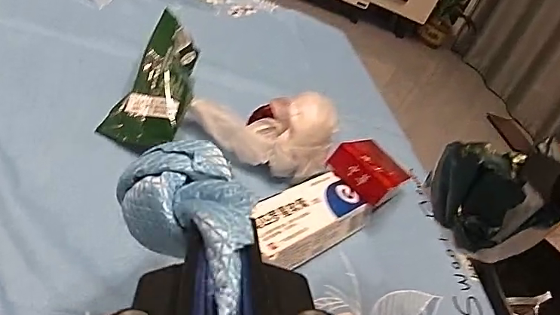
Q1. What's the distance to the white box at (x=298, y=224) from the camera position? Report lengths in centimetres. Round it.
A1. 31 centimetres

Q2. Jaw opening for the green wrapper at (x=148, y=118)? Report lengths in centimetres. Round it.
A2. 5 centimetres

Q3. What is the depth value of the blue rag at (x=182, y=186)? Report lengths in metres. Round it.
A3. 0.12 metres

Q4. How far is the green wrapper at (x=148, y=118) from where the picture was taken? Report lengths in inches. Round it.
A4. 13 inches

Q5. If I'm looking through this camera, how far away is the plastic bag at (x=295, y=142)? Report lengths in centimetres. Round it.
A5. 35 centimetres

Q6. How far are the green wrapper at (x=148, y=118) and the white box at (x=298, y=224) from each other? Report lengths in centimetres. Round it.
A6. 13 centimetres

